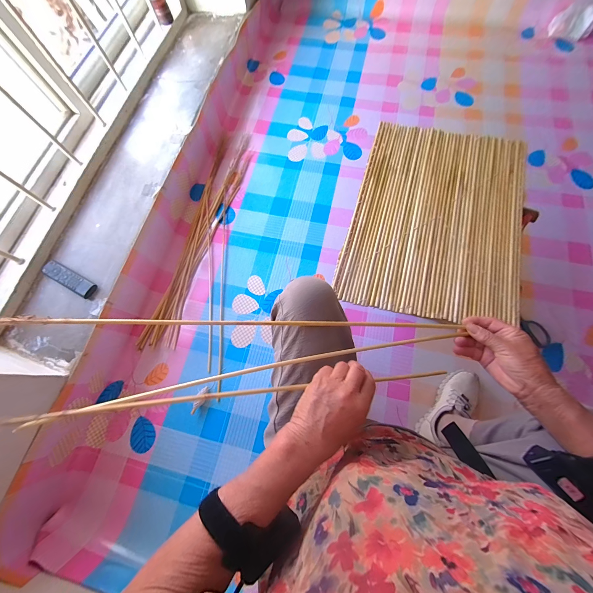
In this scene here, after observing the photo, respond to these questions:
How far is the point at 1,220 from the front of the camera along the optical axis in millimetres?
616

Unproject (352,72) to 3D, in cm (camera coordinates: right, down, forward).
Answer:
(23.4, -93.1, 104.4)

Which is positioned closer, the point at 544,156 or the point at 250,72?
the point at 544,156

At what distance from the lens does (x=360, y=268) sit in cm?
52.7

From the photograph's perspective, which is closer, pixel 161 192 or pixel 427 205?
pixel 427 205

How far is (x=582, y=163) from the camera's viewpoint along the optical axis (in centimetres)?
81.1

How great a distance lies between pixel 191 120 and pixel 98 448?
1.025m

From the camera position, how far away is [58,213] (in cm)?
70.8

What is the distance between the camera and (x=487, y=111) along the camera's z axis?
1.003m

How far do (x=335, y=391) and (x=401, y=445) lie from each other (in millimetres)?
117

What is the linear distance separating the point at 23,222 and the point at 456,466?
105.2cm

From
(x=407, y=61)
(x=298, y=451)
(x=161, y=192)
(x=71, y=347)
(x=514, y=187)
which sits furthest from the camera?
(x=407, y=61)

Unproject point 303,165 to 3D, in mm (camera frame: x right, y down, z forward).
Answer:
(26, -485, 933)

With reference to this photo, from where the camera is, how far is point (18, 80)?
2.068ft

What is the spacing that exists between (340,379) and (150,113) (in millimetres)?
1061

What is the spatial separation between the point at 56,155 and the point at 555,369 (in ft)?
4.778

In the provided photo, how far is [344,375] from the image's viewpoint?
0.315 m

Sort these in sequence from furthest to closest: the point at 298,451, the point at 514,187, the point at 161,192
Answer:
the point at 161,192 → the point at 514,187 → the point at 298,451

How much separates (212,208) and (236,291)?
1.043 ft

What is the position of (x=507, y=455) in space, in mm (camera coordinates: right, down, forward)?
(318, 239, 379)

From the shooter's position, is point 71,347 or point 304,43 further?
point 304,43

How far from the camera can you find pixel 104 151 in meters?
0.786

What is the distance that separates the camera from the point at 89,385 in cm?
65.8
